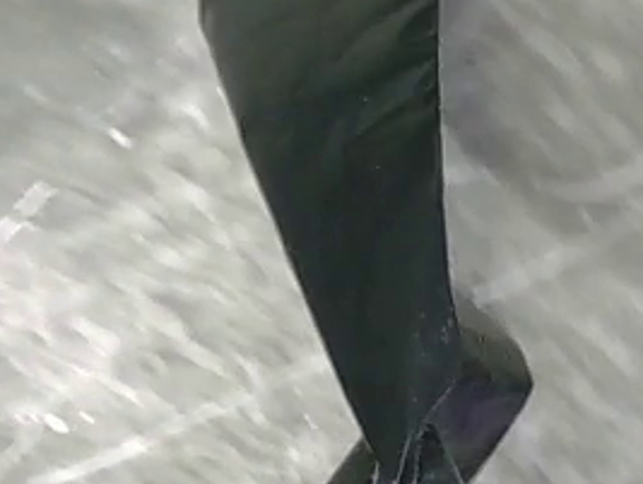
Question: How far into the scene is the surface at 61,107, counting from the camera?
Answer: 48.9 centimetres

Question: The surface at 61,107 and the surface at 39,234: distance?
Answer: 6.4 centimetres

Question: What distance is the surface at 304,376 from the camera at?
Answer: 46.4 centimetres

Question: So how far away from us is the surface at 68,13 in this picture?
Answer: 49.3 centimetres

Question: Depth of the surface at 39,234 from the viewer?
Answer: 48.5 centimetres

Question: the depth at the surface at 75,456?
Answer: 47.2 centimetres

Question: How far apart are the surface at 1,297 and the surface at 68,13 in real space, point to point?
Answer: 14.3 centimetres

